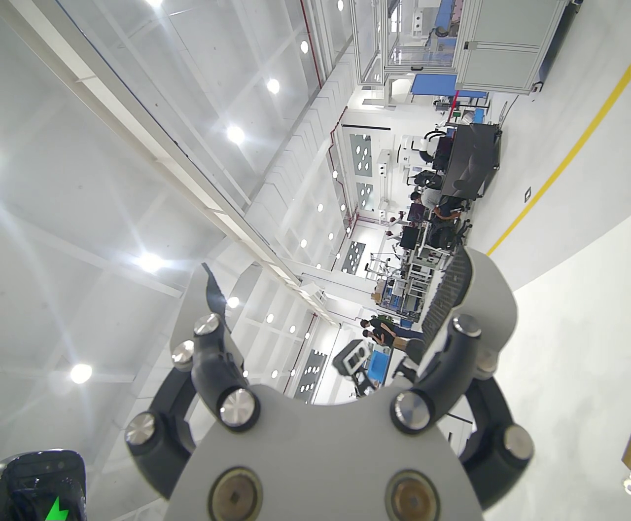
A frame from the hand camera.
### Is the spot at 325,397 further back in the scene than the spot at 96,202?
Yes.

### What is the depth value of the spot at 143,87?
~3.75 meters.

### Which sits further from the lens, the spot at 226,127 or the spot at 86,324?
The spot at 226,127.

